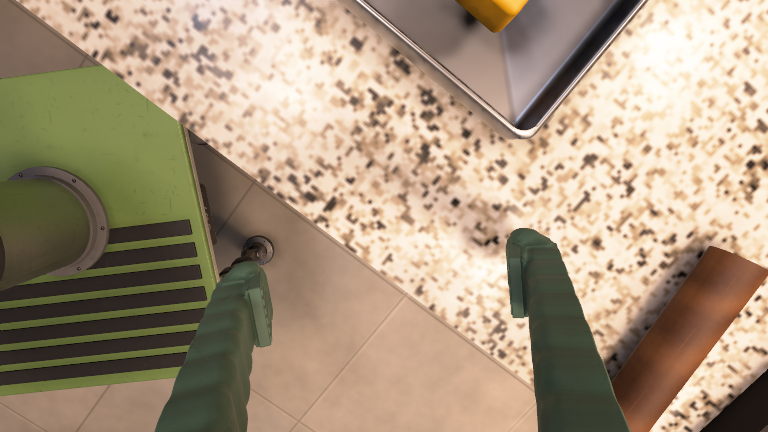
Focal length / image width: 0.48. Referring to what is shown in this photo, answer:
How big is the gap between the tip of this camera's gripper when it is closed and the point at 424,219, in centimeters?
4.9

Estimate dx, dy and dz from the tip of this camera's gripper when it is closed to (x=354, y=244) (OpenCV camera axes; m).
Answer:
(-0.022, -0.017, 0.029)

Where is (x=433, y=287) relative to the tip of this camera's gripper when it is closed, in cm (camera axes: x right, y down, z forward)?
(3.3, 1.3, 3.4)

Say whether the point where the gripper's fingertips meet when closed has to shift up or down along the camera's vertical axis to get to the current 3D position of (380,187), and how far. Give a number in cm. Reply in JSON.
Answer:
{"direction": "up", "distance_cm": 5.6}

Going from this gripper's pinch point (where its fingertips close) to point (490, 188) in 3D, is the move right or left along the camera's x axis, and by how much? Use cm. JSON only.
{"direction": "right", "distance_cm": 6.9}

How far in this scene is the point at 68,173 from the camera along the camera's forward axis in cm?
65.0

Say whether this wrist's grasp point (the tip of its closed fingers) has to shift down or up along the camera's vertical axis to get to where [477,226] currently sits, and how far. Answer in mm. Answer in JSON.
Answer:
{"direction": "up", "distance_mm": 29}

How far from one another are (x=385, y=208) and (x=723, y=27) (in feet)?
0.768

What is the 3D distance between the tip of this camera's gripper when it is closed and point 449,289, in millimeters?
57

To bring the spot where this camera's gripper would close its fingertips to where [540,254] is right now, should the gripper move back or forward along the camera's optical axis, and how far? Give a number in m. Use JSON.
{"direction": "back", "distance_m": 0.040}

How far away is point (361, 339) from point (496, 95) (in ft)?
3.795

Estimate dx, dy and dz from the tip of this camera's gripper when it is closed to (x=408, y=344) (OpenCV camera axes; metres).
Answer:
(0.080, 0.395, 1.043)

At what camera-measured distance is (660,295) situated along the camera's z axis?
0.864 ft

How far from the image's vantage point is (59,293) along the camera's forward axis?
2.294 ft

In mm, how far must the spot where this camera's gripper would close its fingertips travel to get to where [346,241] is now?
44

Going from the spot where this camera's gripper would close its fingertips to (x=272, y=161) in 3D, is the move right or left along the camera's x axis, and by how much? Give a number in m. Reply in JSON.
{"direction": "left", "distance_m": 0.075}

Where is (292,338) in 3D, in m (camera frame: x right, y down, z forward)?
(-0.308, 0.412, 1.276)

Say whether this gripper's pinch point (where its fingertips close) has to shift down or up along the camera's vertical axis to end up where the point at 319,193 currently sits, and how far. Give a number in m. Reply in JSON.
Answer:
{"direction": "up", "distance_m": 0.052}

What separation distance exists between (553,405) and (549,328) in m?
0.036

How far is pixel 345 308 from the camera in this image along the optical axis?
1.253m
